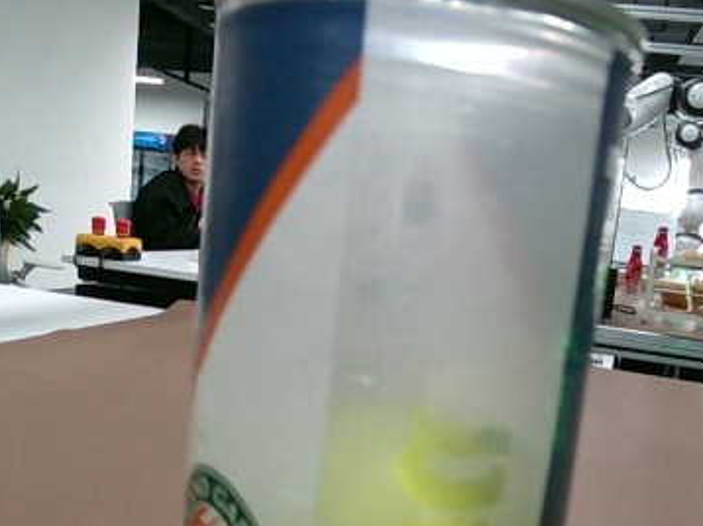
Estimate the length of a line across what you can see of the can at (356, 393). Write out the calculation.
Real span: about 5.8 cm
Edge pixels: (195, 384), (577, 407)
Apparent span = sqrt((577 - 195)^2 + (407 - 384)^2) = 383 px
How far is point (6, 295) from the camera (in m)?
1.135
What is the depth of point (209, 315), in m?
0.112
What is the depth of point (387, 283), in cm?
10.0
